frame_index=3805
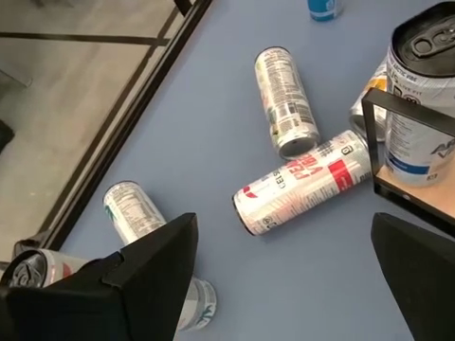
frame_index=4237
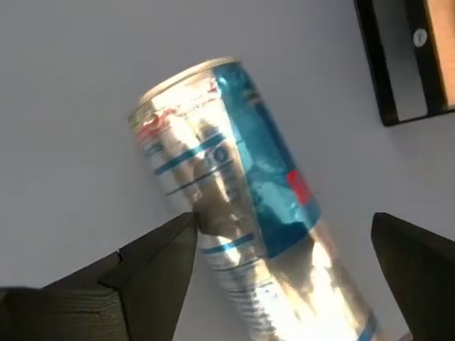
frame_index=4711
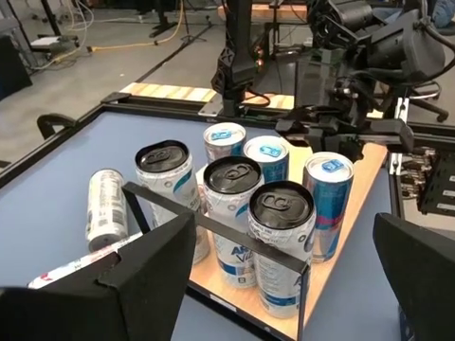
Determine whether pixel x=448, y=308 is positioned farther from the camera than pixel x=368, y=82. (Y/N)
N
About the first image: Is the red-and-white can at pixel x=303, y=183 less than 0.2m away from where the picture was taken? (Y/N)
N
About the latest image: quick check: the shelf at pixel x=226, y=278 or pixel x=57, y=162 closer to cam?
the shelf at pixel x=226, y=278
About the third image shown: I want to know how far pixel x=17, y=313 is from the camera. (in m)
0.04m
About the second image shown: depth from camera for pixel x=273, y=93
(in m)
0.17m
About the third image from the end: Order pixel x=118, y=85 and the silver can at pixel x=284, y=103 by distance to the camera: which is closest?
the silver can at pixel x=284, y=103
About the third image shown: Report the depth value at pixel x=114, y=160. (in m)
0.71m
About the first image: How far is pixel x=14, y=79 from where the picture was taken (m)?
2.74m
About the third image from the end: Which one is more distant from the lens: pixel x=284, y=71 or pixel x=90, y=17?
pixel x=90, y=17
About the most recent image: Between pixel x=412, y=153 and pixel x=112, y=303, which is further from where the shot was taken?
pixel x=412, y=153
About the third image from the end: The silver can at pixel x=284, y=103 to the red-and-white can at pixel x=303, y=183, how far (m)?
0.11m
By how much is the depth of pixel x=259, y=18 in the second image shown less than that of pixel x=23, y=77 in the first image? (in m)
2.65m
